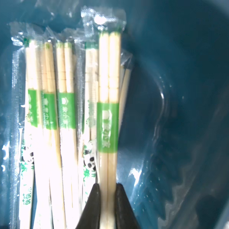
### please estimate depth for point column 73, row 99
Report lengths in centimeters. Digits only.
9.5

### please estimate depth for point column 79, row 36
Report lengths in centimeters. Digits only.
8.9

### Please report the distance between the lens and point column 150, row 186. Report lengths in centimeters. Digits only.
11.6

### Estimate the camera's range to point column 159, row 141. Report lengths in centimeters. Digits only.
11.7

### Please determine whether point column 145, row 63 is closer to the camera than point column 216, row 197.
no

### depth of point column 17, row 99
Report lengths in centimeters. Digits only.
10.1

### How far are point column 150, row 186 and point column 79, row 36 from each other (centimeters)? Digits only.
12.7

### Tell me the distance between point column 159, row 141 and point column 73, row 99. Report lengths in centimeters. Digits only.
8.0

